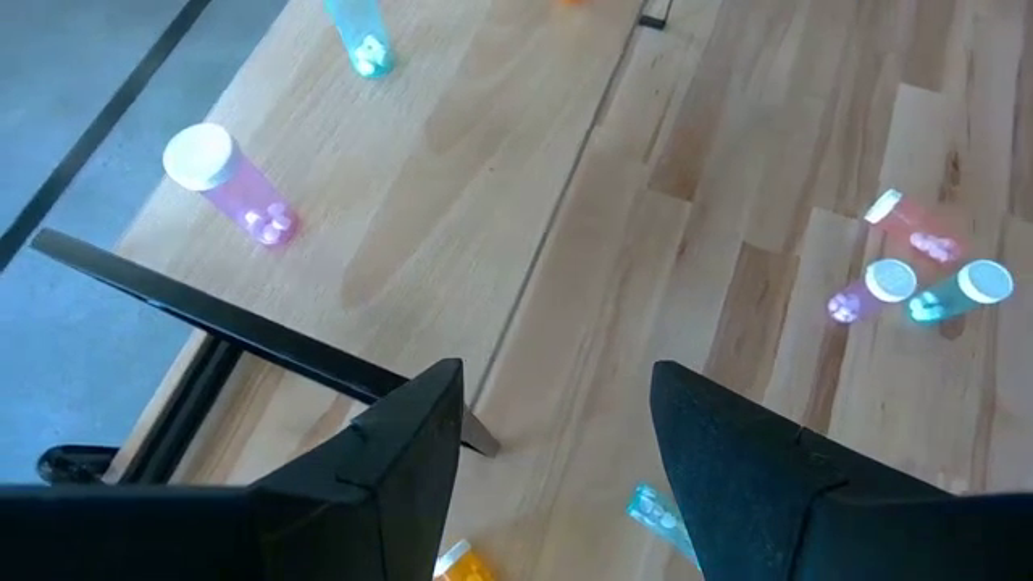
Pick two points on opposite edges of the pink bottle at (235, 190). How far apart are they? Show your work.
Real size ≈ 6.5 cm
Endpoints: (177, 133), (286, 241)
Apparent size = √((286 - 177)² + (241 - 133)²) = 153 px
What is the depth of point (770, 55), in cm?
45.4
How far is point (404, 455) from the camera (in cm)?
6.5
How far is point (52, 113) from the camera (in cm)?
154.0
